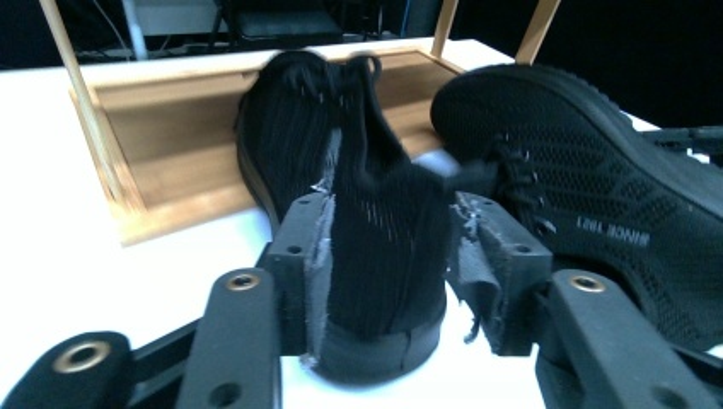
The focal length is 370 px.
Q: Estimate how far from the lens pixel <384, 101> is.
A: Pixel <384, 101> sits about 42.2 cm away.
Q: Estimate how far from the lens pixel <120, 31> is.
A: Pixel <120, 31> sits about 151.8 cm away.
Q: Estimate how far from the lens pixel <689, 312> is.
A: Pixel <689, 312> sits about 21.8 cm away.
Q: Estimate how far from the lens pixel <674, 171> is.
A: Pixel <674, 171> sits about 23.7 cm away.
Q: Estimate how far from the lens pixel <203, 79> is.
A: Pixel <203, 79> sits about 39.6 cm away.
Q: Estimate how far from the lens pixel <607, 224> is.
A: Pixel <607, 224> sits about 24.3 cm away.
